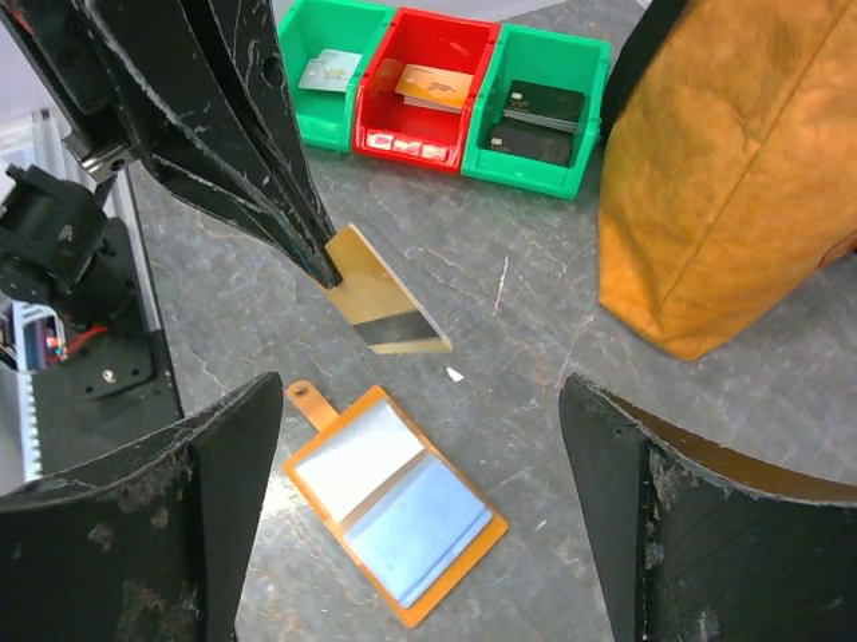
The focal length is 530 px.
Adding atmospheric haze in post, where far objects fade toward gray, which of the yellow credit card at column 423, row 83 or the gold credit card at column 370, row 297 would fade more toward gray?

The yellow credit card

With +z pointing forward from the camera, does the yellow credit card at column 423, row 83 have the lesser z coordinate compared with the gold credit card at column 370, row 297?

No

